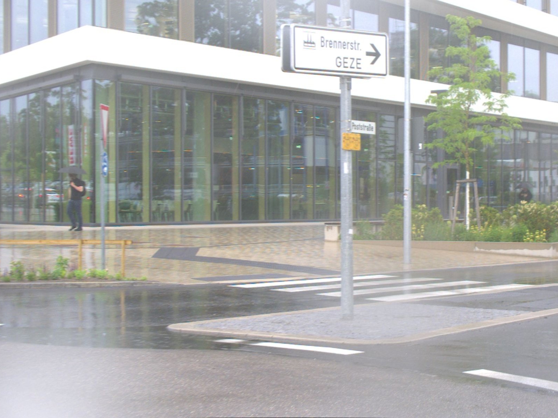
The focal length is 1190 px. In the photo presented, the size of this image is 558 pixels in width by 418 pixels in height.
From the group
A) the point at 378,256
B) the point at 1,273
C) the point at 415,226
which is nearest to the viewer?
the point at 1,273

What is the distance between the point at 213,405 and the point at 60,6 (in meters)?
33.7

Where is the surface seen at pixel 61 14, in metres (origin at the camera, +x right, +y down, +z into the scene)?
(-7.38, -6.57, 40.50)

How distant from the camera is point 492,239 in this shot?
1267 inches

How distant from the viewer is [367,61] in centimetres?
1434

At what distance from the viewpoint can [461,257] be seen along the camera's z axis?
29582 millimetres

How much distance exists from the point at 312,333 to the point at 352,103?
36.2m

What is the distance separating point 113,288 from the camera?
19.1 m

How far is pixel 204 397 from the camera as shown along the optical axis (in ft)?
29.2

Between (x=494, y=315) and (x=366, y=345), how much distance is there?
3.52 metres

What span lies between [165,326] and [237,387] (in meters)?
5.07

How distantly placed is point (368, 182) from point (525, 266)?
2172cm

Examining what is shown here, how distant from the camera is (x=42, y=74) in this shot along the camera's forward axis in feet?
134

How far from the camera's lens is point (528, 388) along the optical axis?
31.6ft

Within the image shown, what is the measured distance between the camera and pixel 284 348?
39.7ft

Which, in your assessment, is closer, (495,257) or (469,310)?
(469,310)

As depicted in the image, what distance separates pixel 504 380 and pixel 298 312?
14.5 ft

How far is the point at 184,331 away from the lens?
44.4 feet

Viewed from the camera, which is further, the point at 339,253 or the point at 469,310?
the point at 339,253

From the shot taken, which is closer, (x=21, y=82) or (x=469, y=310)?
(x=469, y=310)

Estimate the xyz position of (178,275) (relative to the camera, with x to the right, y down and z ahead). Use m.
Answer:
(-1.80, 1.17, 21.32)

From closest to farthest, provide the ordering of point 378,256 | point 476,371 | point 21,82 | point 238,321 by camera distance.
point 476,371, point 238,321, point 378,256, point 21,82

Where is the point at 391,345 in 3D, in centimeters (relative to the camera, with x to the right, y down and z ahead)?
(115, 139, 1221)
